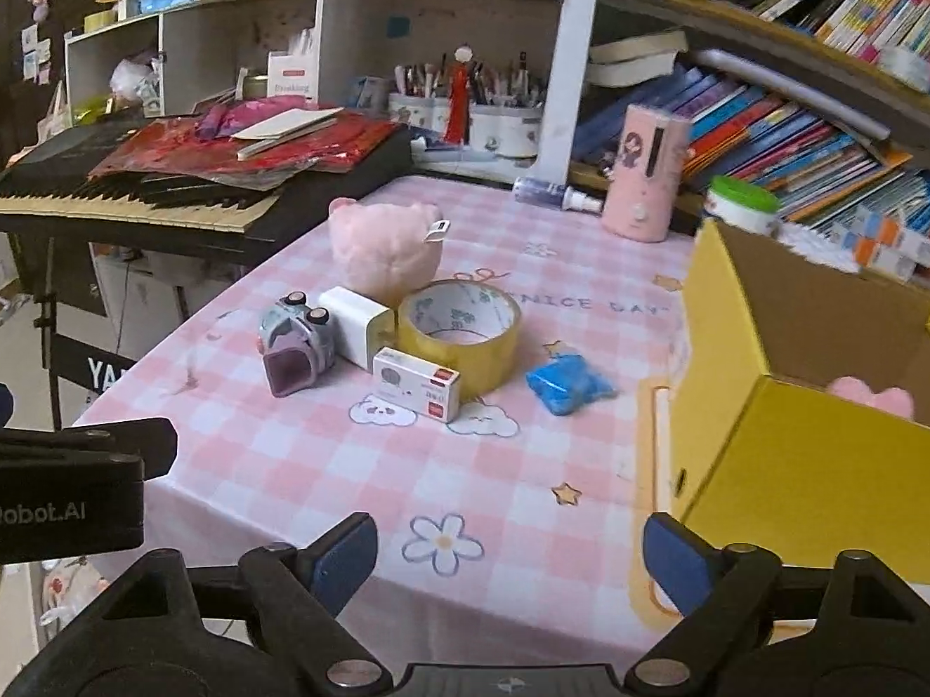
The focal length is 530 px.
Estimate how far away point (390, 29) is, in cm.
84.1
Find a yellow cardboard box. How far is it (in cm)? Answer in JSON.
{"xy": [785, 467], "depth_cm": 22.7}
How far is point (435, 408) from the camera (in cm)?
32.4
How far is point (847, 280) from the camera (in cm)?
36.1
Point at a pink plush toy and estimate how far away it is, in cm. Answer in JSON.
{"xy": [387, 251], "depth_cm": 33.8}
